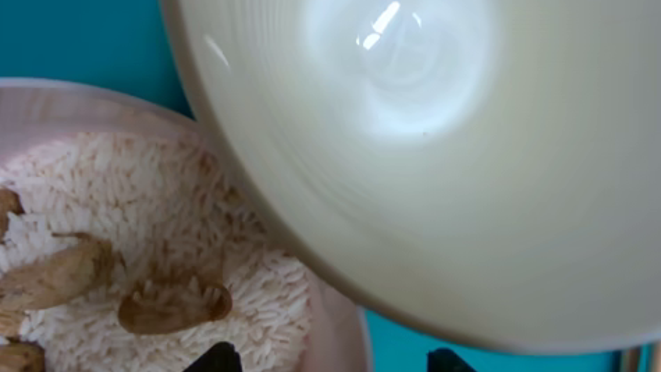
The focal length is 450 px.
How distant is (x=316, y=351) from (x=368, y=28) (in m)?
0.085

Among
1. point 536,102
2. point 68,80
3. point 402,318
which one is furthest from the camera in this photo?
point 68,80

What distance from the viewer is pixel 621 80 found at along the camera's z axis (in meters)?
0.078

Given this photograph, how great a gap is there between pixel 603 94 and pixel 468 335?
0.196 ft

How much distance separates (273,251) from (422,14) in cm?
7.2

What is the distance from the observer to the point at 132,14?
116 mm

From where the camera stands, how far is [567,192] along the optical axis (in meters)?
0.070

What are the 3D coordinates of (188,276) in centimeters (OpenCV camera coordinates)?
(-3.5, 2.3, 11.3)

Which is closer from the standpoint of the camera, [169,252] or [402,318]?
[402,318]

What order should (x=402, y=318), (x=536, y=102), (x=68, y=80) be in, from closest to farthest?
(x=402, y=318) < (x=536, y=102) < (x=68, y=80)

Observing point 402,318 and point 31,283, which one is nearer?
point 402,318

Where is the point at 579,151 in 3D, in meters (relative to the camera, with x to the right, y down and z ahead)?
(0.043, -0.006, 0.077)

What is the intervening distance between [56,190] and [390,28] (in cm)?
9.3

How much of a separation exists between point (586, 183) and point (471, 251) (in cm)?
2.5

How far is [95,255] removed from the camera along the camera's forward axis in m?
0.107

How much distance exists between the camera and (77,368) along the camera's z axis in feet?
0.365

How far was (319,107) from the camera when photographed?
0.378 feet

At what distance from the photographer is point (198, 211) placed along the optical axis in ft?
0.373

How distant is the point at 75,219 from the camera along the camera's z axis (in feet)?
0.360

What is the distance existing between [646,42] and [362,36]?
2.48 inches

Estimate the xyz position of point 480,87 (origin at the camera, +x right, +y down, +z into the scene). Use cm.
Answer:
(3.9, -2.5, 11.7)

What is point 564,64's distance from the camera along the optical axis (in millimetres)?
93
